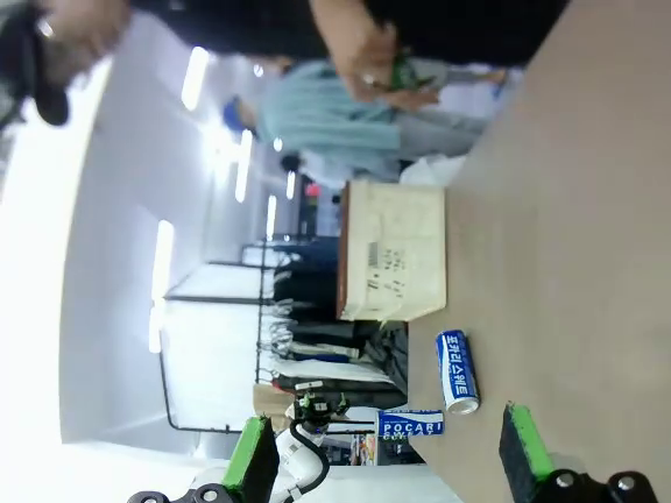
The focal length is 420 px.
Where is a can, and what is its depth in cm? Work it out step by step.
Pixel: (454, 355)
Endpoints: (449, 331), (464, 414)
Size in pixels = sqrt((464 - 449)^2 + (414 - 331)^2) = 84 px
Physical size: about 13.5 cm
Depth = focal length * physical size / size in pixels = 420 * 13.5 / 84 = 67.5 cm
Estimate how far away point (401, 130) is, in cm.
177.4
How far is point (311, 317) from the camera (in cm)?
208.3
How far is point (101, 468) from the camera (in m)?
1.65
